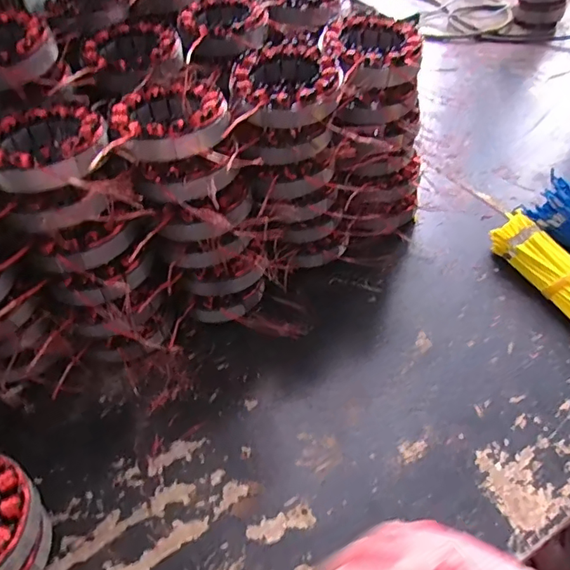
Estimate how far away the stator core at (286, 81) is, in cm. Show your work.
Edges: (228, 83), (342, 83)
Real span ≈ 9.1 cm
Apparent span = 342 - 228 = 114 px
Focal length ≈ 500 px
Depth = focal length * real span / apparent span = 500 * 9.1 / 114 = 39.9 cm
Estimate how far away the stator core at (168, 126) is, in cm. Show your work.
Edges: (109, 128), (227, 108)
Real span ≈ 8.9 cm
Apparent span = sqrt((227 - 109)^2 + (128 - 108)^2) = 120 px
Depth = focal length * real span / apparent span = 500 * 8.9 / 120 = 37.1 cm
